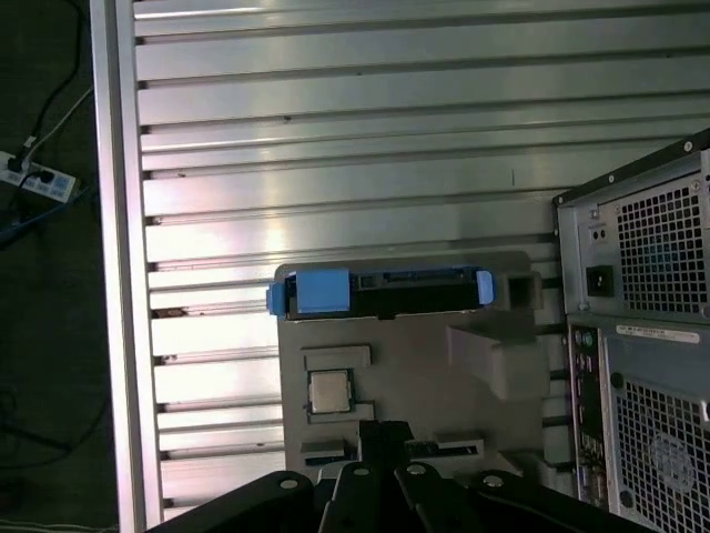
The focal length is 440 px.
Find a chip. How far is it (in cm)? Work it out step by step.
Location: (324, 392)
Opposite edges: (329, 370), (331, 411)
Size in the image = √((331 - 329)² + (411 - 370)²) = 41 px
Physical size ≈ 3.2 cm
Distance = focal length × physical size / size in the image = 440 × 3.2 / 41 = 34.3 cm
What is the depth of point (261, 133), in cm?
38.5
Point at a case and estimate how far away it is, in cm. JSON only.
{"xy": [643, 333], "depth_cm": 27.4}
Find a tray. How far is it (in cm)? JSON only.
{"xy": [444, 390], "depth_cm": 36.8}
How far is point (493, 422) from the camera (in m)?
0.369
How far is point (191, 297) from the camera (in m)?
0.377
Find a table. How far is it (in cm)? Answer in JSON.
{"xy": [333, 111], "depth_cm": 38.7}
